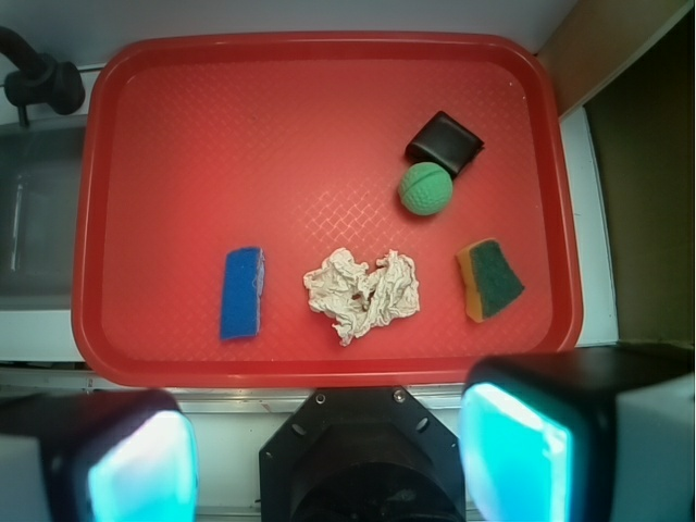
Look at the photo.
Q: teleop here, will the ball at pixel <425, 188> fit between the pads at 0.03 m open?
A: Nope.
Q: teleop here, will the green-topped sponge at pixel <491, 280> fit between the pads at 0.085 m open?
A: Yep.
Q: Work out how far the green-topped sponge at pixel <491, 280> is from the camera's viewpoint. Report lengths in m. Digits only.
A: 0.270
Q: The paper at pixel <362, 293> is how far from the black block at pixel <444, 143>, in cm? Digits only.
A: 13.9
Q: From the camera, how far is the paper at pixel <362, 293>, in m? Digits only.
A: 0.275
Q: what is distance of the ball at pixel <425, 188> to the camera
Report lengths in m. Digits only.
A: 0.271
